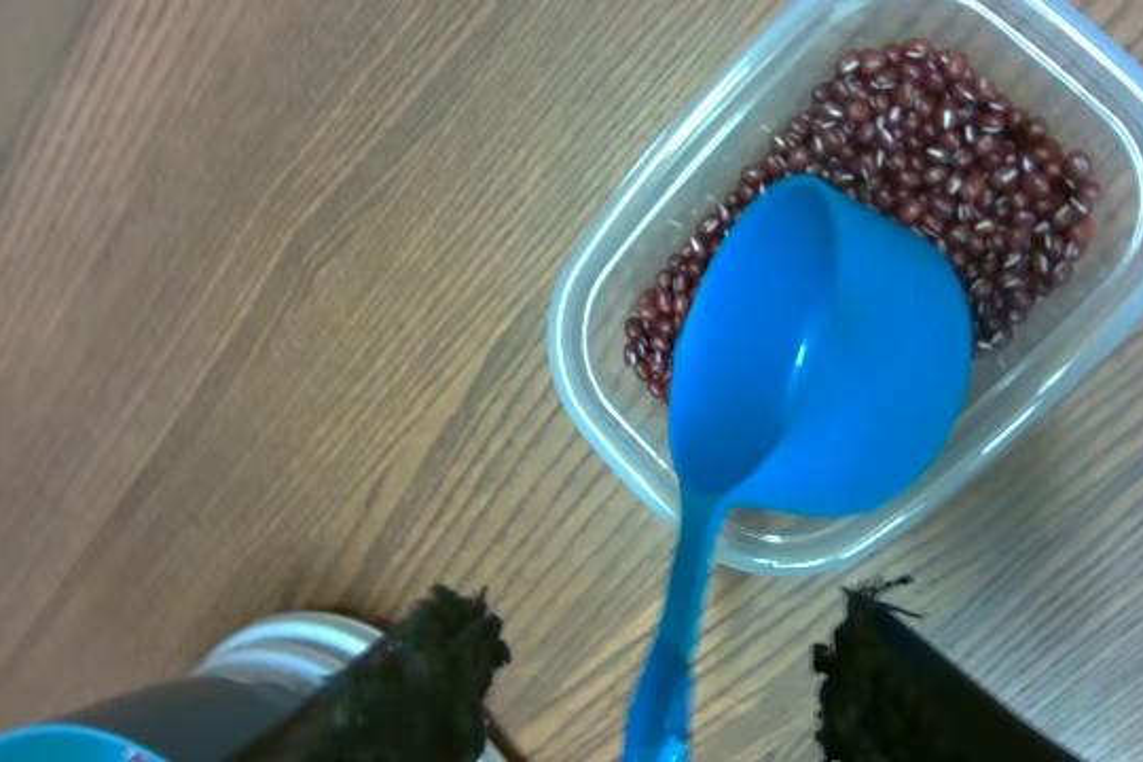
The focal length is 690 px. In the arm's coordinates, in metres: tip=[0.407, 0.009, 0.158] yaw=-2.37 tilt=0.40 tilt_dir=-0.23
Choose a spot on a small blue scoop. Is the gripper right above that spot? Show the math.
Small blue scoop: at (873, 388)
Where the gripper would land: (727, 511)
Offset right in the picture: about 0.031 m
Offset up in the picture: about 0.026 m
Picture right, in the arm's axes = (cos(yaw), sin(yaw)) = (cos(-2.37), sin(-2.37)) = (-0.717, -0.697)
Picture up, in the arm's axes = (-sin(yaw), cos(yaw)) = (0.697, -0.717)
Move = offset right * picture right + offset up * picture up = 0.031 * (-0.717, -0.697) + 0.026 * (0.697, -0.717) = (-0.004, -0.040) m
New position = tip + move = (0.407, 0.009) + (-0.004, -0.040) = (0.403, -0.031) m
Distance to move = sqrt((-0.004)^2 + (-0.040)^2) = 0.040 m
Lined up (within 0.02 m)? 0.040 >= 0.02, so no
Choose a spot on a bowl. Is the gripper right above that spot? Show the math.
Bowl: at (1050, 60)
Where the gripper would land: (727, 511)
Offset right in the picture: about 0.071 m
Offset up in the picture: about 0.105 m
Picture right, in the arm's axes = (cos(yaw), sin(yaw)) = (cos(-2.37), sin(-2.37)) = (-0.717, -0.697)
Picture up, in the arm's axes = (-sin(yaw), cos(yaw)) = (0.697, -0.717)
Move = offset right * picture right + offset up * picture up = 0.071 * (-0.717, -0.697) + 0.105 * (0.697, -0.717) = (0.022, -0.125) m
New position = tip + move = (0.407, 0.009) + (0.022, -0.125) = (0.429, -0.116) m
Distance to move = sqrt(0.022^2 + (-0.125)^2) = 0.127 m
Lined up (within 0.02 m)? 0.127 >= 0.02, so no
